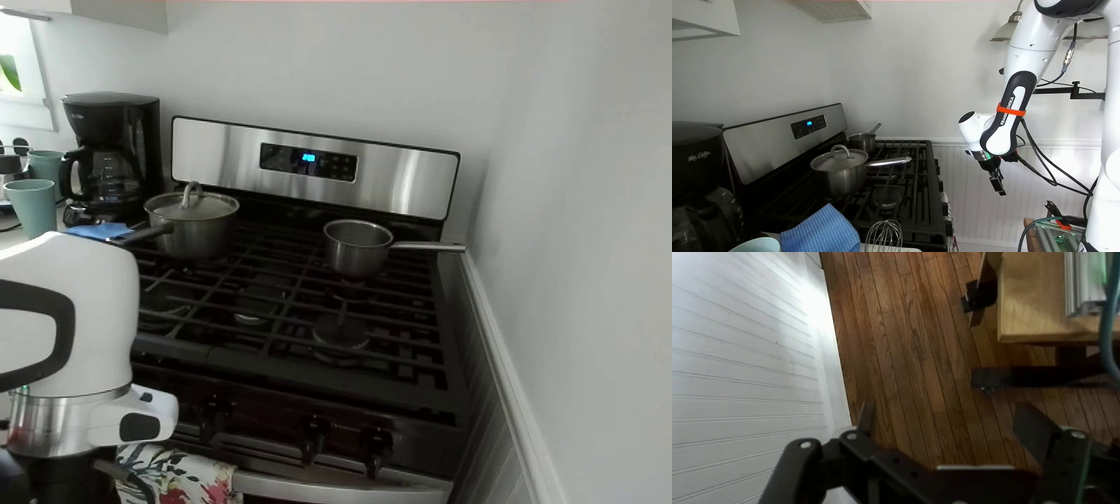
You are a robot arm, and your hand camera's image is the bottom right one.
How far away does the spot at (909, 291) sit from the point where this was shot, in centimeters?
111.9cm.

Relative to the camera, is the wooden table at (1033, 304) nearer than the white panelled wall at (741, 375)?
Yes.

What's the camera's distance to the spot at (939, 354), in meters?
1.052m.

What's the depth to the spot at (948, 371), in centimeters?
103.4cm.

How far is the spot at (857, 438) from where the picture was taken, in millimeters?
112mm.

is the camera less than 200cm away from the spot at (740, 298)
Yes.

